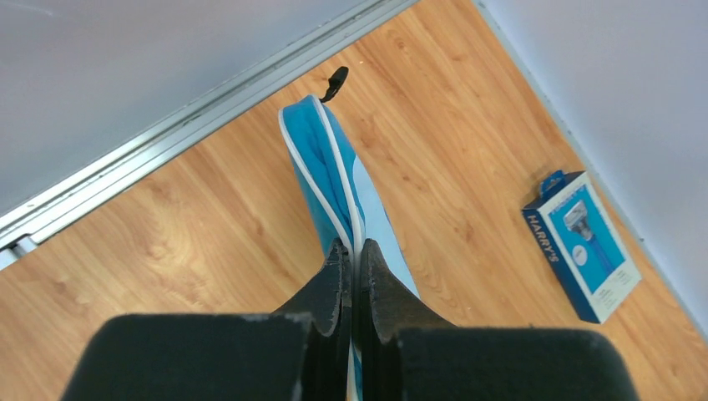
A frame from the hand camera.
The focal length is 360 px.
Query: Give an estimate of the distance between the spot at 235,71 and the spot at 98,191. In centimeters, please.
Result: It comes to 18.7cm.
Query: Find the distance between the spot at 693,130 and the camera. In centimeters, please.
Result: The depth is 45.4cm.
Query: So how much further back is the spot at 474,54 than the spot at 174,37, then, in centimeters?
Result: 23.1cm.
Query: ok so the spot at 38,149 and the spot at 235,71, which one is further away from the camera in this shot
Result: The more distant is the spot at 235,71.
